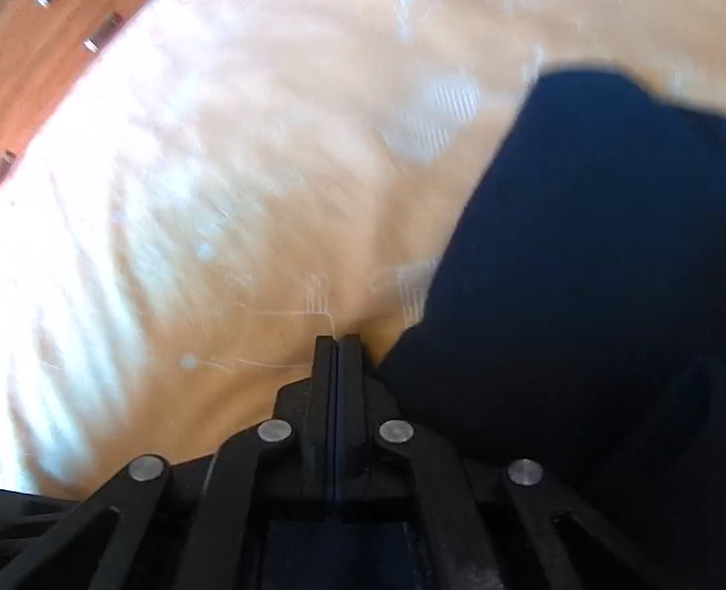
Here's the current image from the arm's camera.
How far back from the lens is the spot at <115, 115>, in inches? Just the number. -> 10.1
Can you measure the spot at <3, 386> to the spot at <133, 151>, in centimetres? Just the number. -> 18.6
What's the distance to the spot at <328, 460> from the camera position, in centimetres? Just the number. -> 7.7
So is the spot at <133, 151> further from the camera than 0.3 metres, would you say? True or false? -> False
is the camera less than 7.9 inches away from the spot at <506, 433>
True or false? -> True
